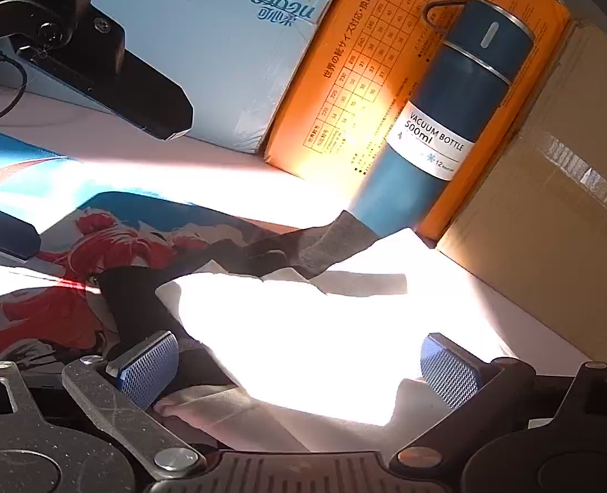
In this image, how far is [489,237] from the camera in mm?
379

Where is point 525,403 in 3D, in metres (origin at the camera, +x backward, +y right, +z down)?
(-0.077, 0.049, 0.035)

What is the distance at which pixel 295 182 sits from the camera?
0.378m

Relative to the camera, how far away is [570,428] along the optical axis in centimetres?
5.7

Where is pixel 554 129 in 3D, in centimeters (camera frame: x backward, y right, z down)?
(-31.6, 22.8, -10.4)

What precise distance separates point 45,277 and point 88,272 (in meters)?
0.024

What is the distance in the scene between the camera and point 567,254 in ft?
1.187

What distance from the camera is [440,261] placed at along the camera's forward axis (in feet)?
1.207

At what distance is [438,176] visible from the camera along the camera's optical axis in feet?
1.054

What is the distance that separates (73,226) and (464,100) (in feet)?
0.932

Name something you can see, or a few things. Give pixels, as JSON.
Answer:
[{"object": "white garment", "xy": [311, 347]}]

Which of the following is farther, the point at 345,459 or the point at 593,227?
the point at 593,227

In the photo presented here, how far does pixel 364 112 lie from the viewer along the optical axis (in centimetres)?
35.3

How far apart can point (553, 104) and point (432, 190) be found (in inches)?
5.71

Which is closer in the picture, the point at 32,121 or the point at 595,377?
the point at 595,377

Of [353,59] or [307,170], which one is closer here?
[353,59]

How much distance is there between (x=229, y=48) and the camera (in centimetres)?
31.1

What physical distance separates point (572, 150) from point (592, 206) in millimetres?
62
